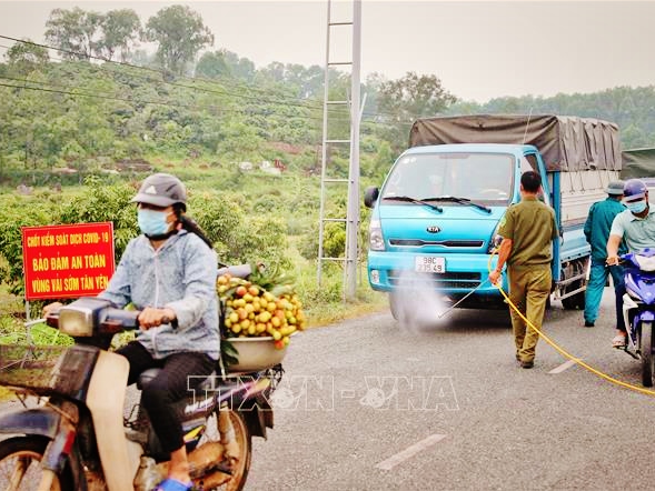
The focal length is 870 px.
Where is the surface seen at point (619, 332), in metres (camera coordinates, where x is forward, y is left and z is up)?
(8.96, -3.01, -0.90)

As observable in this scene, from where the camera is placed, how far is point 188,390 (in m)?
4.18

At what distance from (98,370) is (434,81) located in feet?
161

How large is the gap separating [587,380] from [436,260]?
3.04 metres

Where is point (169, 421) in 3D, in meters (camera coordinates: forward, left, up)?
(4.00, 0.73, -0.81)

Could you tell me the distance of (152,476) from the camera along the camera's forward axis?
13.5 ft

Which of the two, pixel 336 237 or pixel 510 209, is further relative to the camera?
pixel 336 237

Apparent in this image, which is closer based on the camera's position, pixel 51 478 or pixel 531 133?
pixel 51 478

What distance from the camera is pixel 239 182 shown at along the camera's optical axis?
48013mm

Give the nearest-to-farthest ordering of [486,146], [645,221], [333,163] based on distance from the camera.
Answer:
[645,221]
[486,146]
[333,163]

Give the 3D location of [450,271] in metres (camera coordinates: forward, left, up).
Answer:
(11.04, -1.56, -0.33)

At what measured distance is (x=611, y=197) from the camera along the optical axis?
11.9m

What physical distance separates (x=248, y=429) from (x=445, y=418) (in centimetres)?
255

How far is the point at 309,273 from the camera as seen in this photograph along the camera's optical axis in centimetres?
2287

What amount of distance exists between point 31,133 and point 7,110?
152 centimetres

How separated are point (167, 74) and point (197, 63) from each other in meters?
5.92

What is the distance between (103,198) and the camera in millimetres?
12496

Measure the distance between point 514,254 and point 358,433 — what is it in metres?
3.57

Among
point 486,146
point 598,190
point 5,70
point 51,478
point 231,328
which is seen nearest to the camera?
point 51,478

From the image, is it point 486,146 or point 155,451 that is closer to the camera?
point 155,451

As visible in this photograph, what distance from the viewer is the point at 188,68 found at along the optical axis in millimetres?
54936

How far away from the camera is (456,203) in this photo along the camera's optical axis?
448 inches

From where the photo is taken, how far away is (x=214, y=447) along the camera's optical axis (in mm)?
4634
